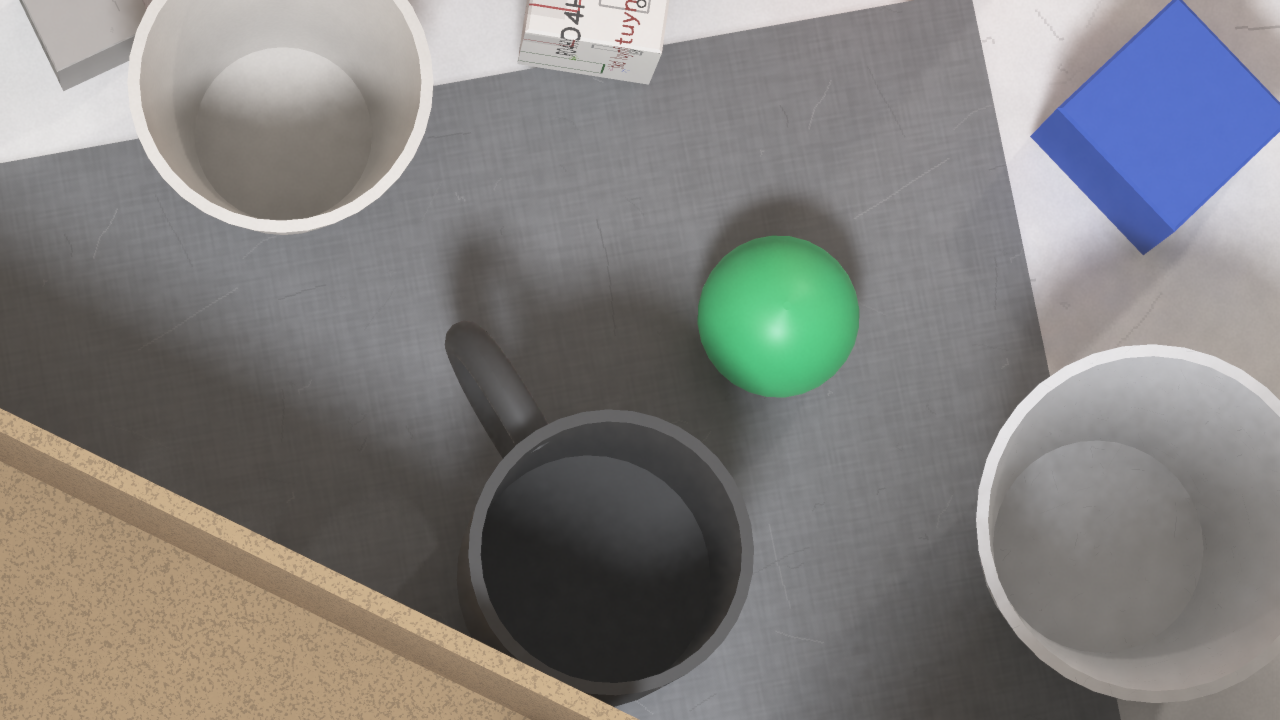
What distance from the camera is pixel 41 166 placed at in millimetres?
1129

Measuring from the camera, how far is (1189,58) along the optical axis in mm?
1111

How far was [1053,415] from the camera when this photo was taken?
1093mm

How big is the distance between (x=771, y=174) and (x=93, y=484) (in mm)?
220

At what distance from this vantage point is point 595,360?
1.134 metres

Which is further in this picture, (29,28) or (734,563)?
(29,28)

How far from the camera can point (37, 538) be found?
1.114m

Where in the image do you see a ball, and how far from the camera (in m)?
(778, 316), 1.096 m

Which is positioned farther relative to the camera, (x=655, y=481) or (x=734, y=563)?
(x=655, y=481)

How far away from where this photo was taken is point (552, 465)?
112.6 centimetres

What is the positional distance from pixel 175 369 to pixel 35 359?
0.122ft

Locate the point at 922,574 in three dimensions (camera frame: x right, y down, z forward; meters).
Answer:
(0.076, 0.058, 1.134)

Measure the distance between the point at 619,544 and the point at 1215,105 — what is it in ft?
0.642

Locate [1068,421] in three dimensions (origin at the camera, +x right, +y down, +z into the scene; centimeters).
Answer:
(11.3, 1.6, 111.0)

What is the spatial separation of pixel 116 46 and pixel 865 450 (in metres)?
0.227

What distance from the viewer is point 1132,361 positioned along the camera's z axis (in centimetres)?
106.6

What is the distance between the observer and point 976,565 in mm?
1135
